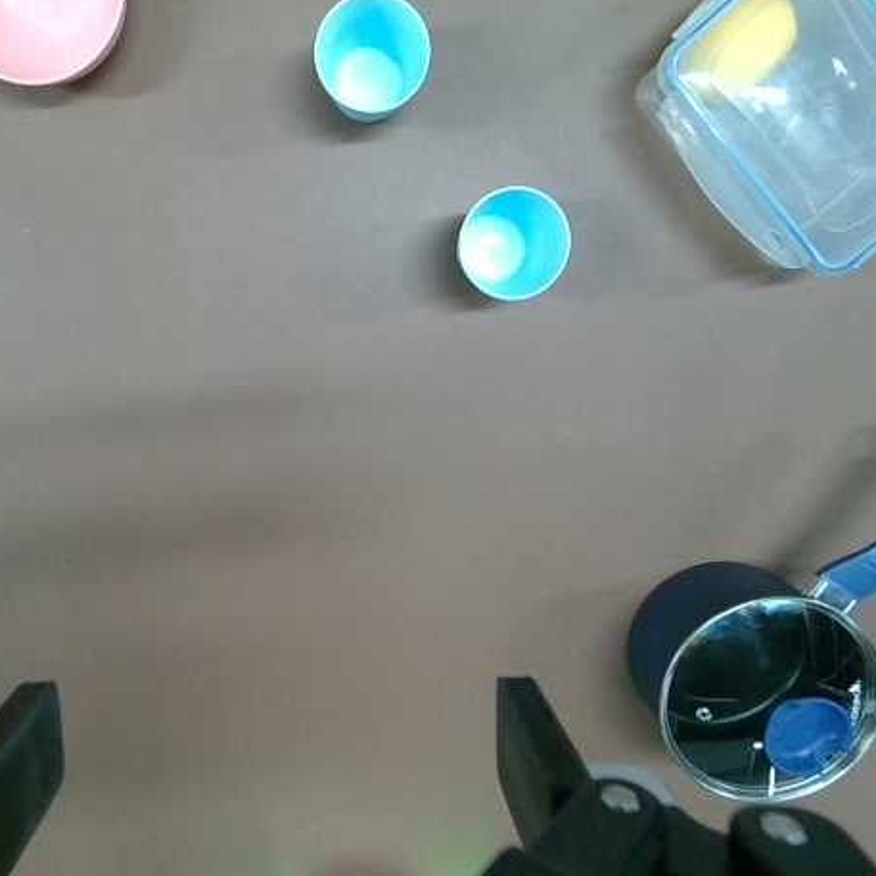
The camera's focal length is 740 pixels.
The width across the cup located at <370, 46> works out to 8.6 cm.
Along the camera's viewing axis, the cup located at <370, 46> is 55.5 cm out.
